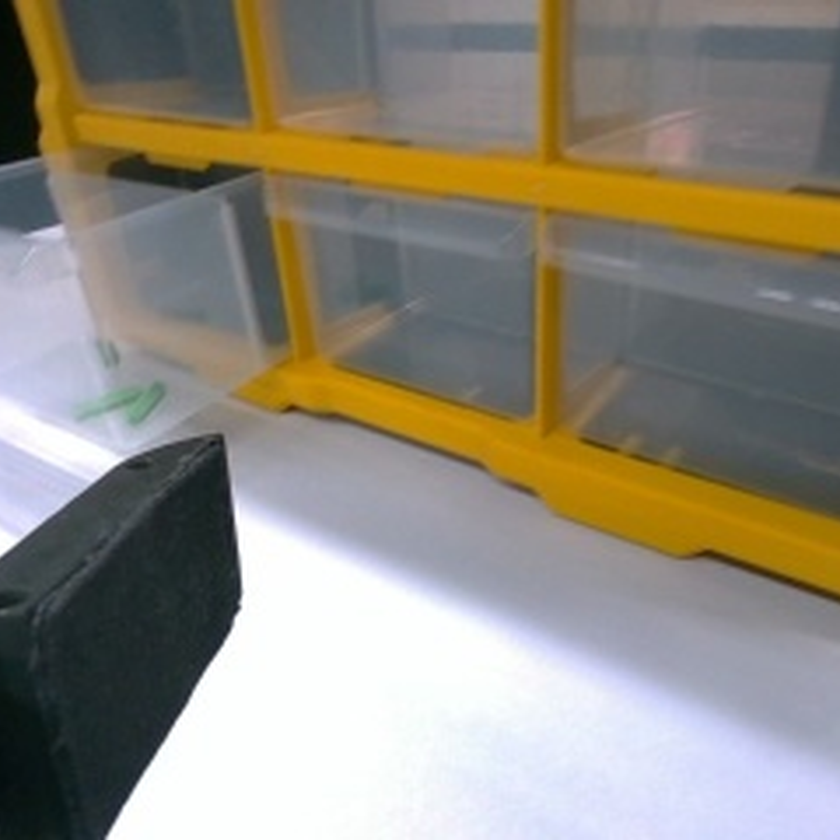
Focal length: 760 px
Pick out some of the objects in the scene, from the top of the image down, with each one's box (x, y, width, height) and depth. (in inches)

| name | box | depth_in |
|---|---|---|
| clear plastic drawer | [262, 0, 277, 150] | 9.5 |
| clear plastic drawer | [56, 0, 196, 122] | 12.0 |
| clear plastic drawer | [270, 175, 266, 241] | 11.1 |

